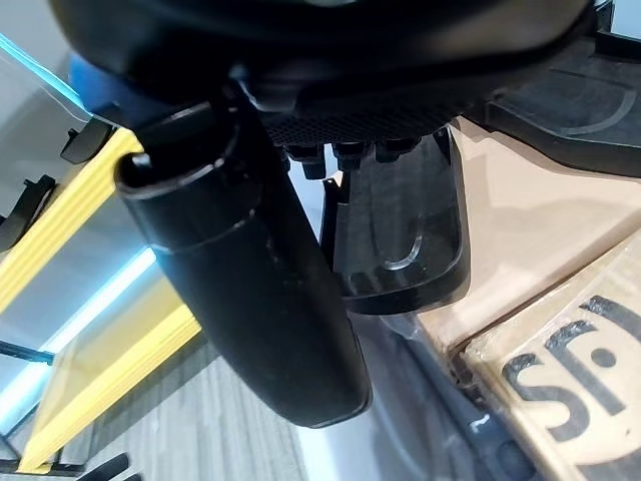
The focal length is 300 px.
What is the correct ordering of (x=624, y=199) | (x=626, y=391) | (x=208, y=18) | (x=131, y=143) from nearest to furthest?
(x=208, y=18)
(x=626, y=391)
(x=624, y=199)
(x=131, y=143)

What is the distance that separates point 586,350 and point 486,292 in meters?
0.072

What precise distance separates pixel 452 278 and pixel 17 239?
2.630 feet

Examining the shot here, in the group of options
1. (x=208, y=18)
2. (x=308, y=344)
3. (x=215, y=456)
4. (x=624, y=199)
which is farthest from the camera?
(x=215, y=456)

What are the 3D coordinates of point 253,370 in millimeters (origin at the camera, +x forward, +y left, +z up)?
(68, 15, -28)

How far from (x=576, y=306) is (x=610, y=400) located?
0.049 m

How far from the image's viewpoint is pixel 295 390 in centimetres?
7.1

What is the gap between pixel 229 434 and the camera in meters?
0.821

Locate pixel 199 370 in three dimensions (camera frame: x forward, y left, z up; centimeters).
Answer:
(103.0, 40.7, -41.6)

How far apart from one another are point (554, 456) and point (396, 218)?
0.637 ft

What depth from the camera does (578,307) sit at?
0.553ft

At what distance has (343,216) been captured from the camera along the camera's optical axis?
13.01 inches

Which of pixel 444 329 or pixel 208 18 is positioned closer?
pixel 208 18

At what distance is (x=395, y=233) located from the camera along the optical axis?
27.3cm

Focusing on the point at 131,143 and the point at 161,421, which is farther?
the point at 161,421

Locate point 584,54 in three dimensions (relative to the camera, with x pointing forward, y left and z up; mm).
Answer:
(269, -240, 175)

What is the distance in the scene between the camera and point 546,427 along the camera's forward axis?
15.1 centimetres

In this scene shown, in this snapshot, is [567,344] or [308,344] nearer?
[308,344]

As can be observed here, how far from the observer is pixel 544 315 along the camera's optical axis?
17.6 cm

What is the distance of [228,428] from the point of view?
0.831 m

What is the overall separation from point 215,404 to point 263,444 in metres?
0.242

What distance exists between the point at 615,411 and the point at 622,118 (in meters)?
0.213

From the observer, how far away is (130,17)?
4.4 cm
